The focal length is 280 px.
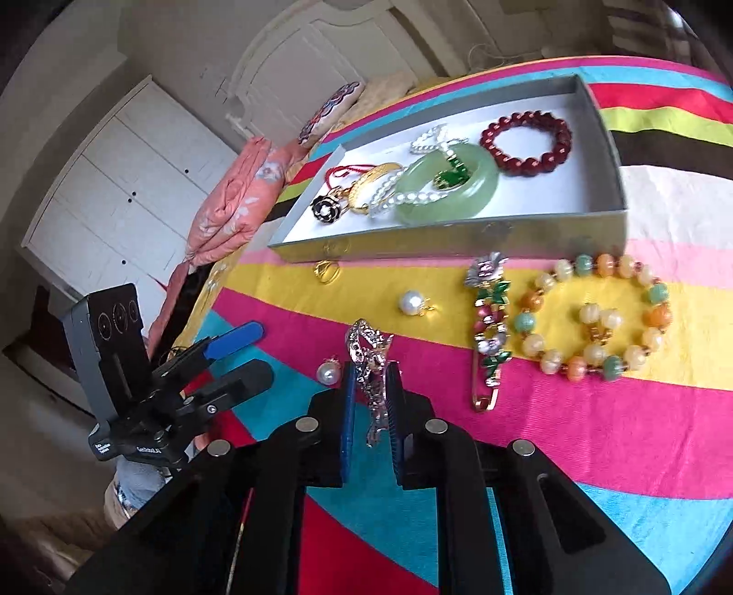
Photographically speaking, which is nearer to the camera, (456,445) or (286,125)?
(456,445)

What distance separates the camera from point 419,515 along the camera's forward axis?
0.312ft

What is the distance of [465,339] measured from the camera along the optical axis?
128 millimetres

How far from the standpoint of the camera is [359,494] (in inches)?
4.62

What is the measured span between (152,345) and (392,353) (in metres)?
1.44

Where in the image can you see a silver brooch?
(369, 348)

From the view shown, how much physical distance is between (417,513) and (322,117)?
1.12m

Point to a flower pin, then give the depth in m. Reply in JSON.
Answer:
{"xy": [488, 321], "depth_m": 0.116}

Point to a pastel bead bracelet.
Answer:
(596,316)

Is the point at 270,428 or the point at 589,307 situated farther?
the point at 270,428

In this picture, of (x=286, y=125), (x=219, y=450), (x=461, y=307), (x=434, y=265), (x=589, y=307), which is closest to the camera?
(x=219, y=450)

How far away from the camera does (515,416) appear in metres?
0.10

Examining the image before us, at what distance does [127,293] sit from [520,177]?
0.996ft

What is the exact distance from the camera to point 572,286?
0.10 m

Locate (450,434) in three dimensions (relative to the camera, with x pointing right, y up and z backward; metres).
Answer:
(0.023, -0.038, -0.072)

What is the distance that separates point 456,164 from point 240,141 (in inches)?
90.51

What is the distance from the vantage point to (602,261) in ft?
0.30

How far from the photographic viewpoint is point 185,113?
62.51 inches

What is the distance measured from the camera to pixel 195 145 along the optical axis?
1741mm

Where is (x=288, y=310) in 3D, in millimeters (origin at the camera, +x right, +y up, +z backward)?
(-71, -6, -246)
